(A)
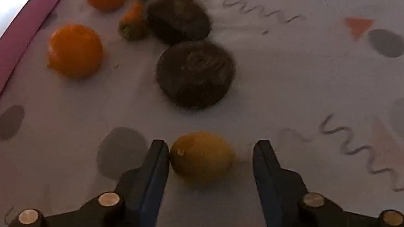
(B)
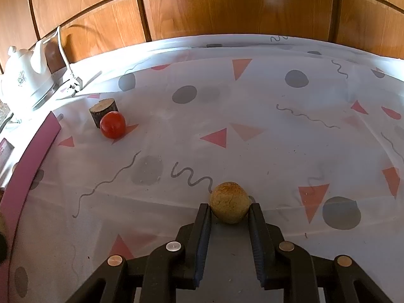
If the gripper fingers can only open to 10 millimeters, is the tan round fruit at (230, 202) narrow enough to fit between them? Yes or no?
No
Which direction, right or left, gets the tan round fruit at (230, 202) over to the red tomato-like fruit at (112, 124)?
Left
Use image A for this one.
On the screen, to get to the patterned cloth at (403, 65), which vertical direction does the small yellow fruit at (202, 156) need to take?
Up
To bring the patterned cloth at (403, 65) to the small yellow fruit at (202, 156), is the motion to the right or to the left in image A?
Left
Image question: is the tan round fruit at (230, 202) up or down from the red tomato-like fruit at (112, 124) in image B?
Down
